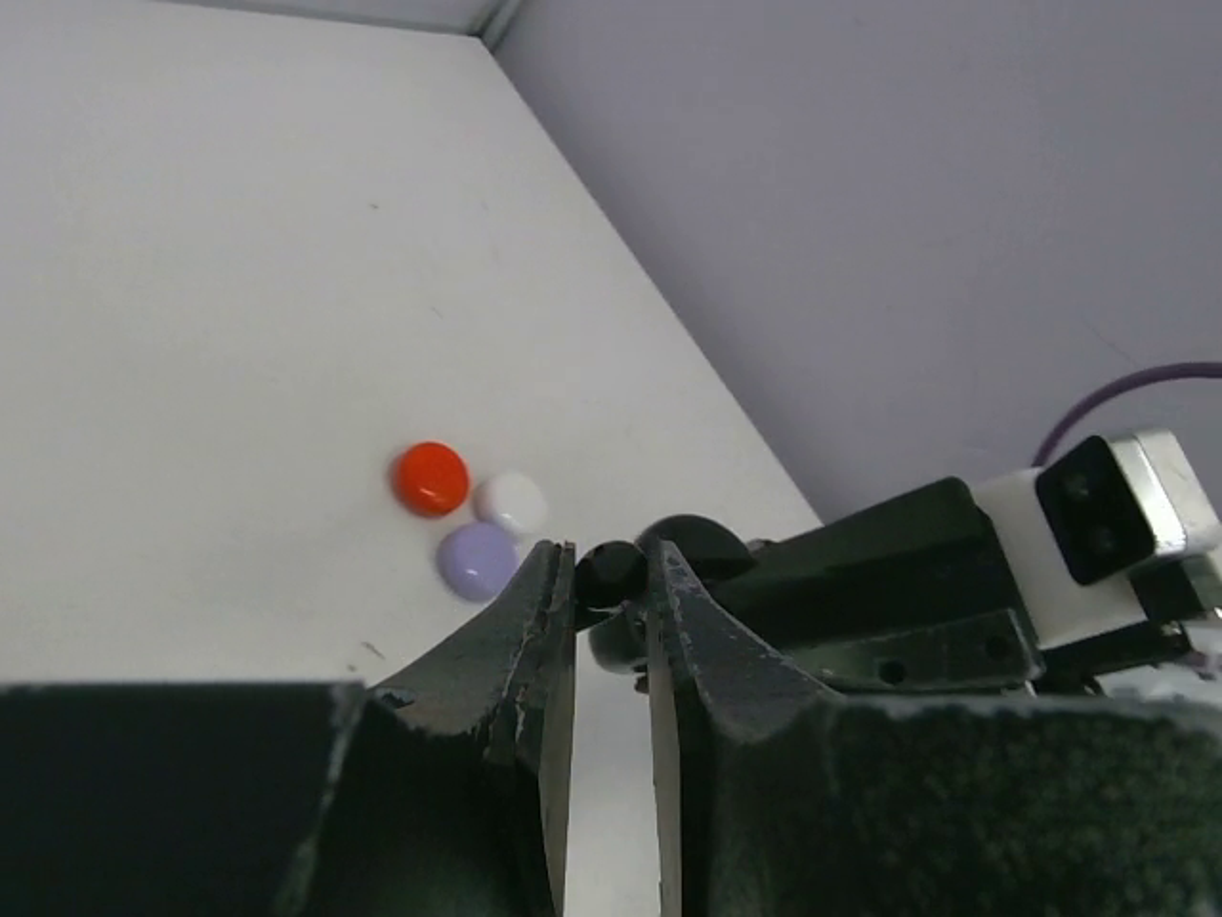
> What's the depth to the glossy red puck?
0.469 m.
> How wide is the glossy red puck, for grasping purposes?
0.049 m.
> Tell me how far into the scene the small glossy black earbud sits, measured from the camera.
0.139 m.
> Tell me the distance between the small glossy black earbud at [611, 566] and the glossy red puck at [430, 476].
0.349 m.
